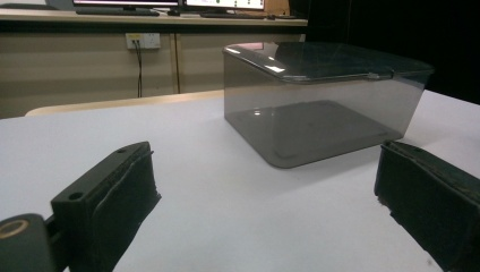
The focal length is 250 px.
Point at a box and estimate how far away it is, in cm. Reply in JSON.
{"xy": [323, 99], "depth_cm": 23.9}
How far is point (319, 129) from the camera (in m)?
0.26
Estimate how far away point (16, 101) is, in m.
1.20
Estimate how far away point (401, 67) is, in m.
0.28
